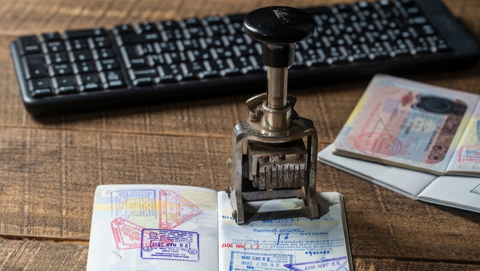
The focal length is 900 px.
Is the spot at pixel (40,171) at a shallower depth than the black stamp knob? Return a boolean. False
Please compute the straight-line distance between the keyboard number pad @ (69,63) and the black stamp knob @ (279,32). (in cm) 23.6 cm
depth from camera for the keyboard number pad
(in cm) 71.2 cm
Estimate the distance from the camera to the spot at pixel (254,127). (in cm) 57.4 cm
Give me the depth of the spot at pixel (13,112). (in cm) 69.9 cm
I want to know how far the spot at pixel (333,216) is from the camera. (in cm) 60.6 cm
